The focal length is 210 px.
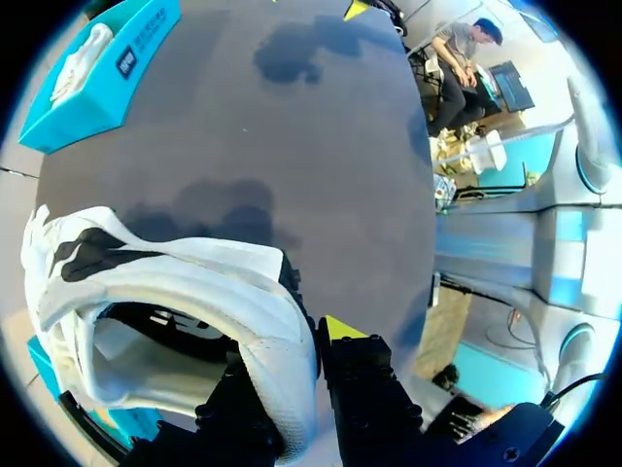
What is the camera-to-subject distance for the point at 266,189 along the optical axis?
294mm

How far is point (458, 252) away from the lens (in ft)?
1.900

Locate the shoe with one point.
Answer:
[166,282]

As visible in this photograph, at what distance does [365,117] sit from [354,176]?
133 mm

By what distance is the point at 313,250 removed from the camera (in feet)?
1.048

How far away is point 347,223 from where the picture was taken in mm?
334

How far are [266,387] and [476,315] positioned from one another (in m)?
2.492

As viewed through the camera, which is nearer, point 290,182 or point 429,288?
point 290,182

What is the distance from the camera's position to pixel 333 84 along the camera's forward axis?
1.038 ft

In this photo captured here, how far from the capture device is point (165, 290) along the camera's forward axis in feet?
0.223

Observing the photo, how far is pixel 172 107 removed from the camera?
0.772ft

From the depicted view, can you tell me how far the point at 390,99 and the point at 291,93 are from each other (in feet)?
0.744

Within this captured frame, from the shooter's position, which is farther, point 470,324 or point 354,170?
point 470,324

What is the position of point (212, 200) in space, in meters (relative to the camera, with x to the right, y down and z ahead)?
(-0.141, -0.053, 0.271)

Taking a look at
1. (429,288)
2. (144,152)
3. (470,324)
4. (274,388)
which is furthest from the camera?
(470,324)

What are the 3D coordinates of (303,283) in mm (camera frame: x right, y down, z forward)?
(-9, 71, 317)

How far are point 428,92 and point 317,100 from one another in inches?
73.25

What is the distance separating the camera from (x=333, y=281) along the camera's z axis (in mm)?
332
